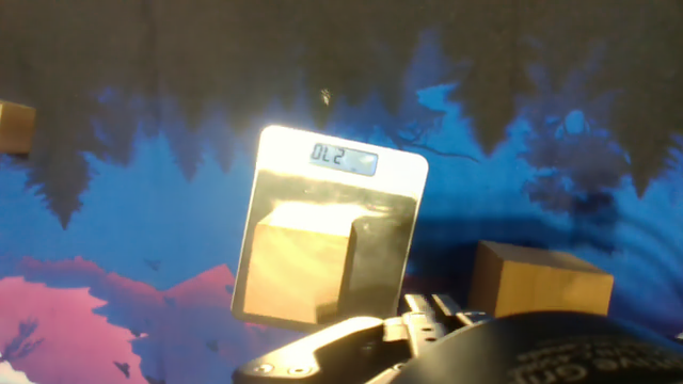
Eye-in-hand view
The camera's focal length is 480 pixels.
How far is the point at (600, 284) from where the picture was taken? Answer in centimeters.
25.4 centimeters
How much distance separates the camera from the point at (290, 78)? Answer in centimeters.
30.7 centimeters
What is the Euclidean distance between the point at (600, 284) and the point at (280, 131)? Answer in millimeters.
201 millimeters
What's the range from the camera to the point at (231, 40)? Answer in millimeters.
306 millimeters
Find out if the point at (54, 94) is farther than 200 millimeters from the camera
Yes
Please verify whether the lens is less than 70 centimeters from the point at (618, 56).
Yes
